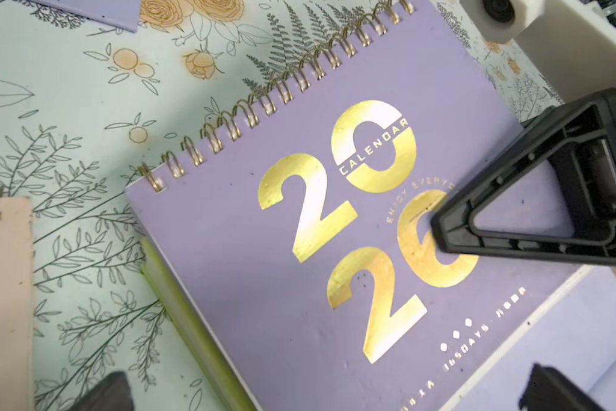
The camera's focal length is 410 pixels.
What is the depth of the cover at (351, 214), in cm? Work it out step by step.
Physical size ≈ 13.1 cm
Edges: (274, 99), (467, 386)
Size in the image = √((467 − 274)² + (386 − 99)²) = 346 px
Depth = focal length × physical size ÷ size in the image = 410 × 13.1 ÷ 346 = 15.5 cm
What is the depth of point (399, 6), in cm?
18.3
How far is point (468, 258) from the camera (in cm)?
16.9
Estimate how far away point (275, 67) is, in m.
0.263
